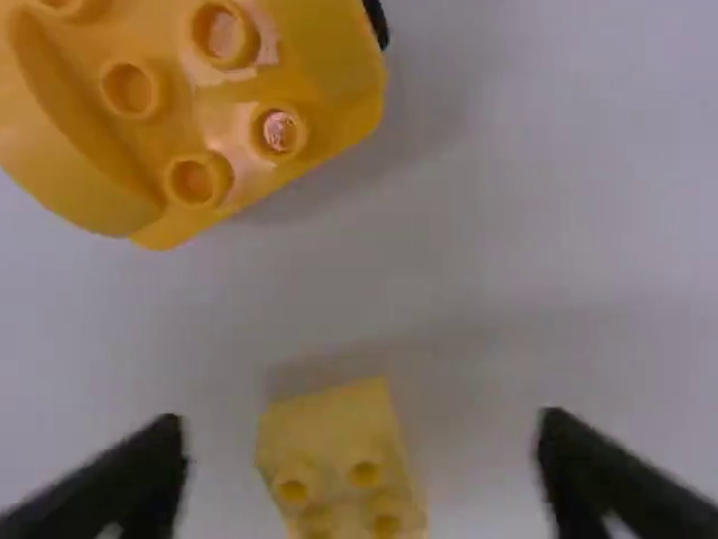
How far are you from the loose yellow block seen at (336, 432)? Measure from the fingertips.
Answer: 6 millimetres
